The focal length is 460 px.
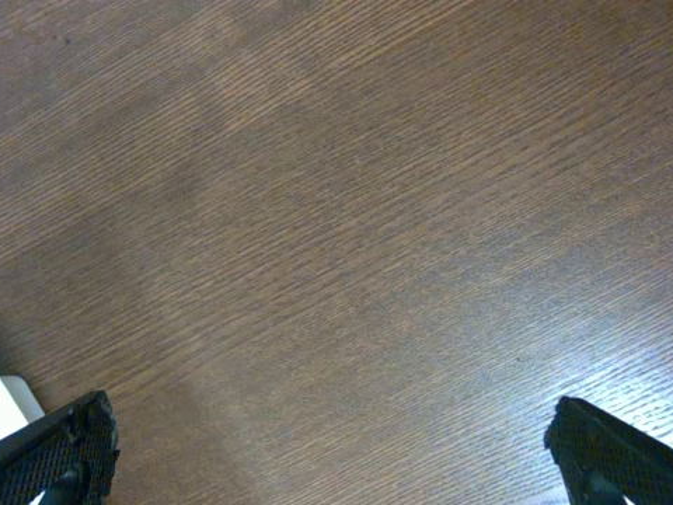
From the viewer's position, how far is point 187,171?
248 mm

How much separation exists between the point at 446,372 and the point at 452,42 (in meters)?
0.18

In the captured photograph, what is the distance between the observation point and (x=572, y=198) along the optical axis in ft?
0.80

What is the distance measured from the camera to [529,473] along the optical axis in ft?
0.81

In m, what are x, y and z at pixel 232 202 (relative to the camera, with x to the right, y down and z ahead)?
(-0.057, -0.027, 0.247)

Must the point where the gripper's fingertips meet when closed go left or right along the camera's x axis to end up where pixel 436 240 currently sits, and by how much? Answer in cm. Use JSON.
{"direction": "right", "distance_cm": 5.5}

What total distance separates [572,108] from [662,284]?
4.16 inches

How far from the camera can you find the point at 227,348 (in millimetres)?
248

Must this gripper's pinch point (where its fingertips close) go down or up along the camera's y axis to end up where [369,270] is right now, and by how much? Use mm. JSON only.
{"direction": "up", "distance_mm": 25}

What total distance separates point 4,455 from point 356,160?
0.21 m

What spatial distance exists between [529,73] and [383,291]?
14.1 cm

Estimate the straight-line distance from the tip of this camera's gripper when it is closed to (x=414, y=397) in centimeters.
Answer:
16.4

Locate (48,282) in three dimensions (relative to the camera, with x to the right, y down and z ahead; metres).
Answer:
(-0.160, 0.017, 0.250)

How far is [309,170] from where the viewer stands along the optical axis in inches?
9.70

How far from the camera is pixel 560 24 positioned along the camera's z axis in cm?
24.3

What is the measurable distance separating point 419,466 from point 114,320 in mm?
186

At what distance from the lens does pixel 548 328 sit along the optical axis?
0.24 m

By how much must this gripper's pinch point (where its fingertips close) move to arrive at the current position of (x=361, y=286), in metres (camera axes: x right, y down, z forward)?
(0.014, -0.016, 0.152)

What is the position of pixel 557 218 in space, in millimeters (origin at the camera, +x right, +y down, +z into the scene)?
(118, -18, 244)

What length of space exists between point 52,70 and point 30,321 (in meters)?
0.14

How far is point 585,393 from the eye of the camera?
245 millimetres

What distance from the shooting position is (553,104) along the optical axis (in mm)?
243
